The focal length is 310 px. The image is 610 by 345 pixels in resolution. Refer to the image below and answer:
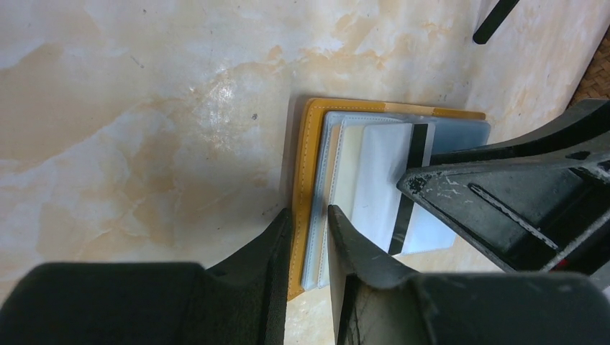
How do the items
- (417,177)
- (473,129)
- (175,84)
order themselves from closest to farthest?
(175,84) < (417,177) < (473,129)

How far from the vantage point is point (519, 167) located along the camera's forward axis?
145 millimetres

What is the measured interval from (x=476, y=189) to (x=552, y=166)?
3.3 cm

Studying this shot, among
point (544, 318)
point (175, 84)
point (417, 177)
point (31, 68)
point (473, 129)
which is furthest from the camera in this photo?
point (473, 129)

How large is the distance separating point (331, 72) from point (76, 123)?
0.100 meters

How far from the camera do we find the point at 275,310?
0.339 feet

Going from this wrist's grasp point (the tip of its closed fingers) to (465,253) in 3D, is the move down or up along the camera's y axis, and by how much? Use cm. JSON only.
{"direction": "down", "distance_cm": 6.6}

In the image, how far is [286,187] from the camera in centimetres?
14.8

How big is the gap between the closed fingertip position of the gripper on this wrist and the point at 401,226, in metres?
0.071

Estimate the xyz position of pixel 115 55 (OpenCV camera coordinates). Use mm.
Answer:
(-58, -35, 91)

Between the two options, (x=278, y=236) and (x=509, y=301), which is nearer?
(x=509, y=301)

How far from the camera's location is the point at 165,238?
118 mm

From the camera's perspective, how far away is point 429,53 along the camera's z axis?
0.183 metres

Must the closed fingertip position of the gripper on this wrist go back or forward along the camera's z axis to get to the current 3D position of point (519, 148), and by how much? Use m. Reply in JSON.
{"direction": "forward", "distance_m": 0.027}

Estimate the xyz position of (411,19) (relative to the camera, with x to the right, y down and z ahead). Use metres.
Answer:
(0.054, -0.082, 0.164)

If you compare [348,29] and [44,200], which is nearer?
[44,200]

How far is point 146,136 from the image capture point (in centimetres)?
10.3

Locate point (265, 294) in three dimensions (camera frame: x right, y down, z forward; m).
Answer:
(-0.011, 0.032, 0.080)

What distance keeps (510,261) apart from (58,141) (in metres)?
0.196

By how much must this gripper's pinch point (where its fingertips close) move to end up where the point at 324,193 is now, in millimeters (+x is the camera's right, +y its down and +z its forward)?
(7, -9, 1)

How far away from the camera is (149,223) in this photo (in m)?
0.113

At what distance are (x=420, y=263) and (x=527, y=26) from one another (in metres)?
0.216

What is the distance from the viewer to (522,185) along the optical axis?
5.94 inches

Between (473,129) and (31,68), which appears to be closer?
(31,68)

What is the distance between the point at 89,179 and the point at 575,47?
0.458 meters

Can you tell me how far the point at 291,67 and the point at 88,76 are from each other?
0.233 feet

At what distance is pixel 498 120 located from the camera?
0.900ft
